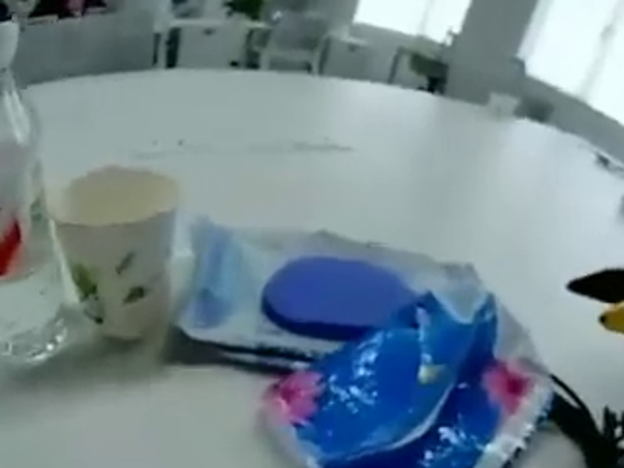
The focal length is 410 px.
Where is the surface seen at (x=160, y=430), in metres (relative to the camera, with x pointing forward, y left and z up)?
(0.175, 0.077, -0.090)

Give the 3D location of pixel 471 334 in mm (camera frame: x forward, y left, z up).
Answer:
(198, -82, -51)

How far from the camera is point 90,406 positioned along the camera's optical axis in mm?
178

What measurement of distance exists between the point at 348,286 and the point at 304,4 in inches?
216.18

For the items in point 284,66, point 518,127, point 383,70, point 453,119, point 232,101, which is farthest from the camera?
point 383,70

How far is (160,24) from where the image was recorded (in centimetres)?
236.8

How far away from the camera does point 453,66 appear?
1.365 metres

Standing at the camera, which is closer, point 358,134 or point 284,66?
point 358,134

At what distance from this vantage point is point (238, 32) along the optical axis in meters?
2.872

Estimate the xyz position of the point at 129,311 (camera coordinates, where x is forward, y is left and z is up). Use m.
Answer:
(0.208, 0.101, -0.038)

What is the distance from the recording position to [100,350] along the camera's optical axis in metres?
0.211

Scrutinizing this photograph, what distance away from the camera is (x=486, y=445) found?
0.169 metres

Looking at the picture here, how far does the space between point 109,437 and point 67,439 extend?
2.4 centimetres

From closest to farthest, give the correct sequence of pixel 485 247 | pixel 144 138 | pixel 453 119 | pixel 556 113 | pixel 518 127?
1. pixel 485 247
2. pixel 144 138
3. pixel 453 119
4. pixel 518 127
5. pixel 556 113

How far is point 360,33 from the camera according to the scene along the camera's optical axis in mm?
3554

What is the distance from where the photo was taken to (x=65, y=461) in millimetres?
149

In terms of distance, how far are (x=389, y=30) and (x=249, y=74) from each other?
304.3 cm

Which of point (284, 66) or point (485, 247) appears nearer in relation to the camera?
point (485, 247)

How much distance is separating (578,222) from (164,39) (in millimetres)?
2854

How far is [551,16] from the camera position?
2166mm

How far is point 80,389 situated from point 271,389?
106 millimetres

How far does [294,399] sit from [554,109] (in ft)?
8.939
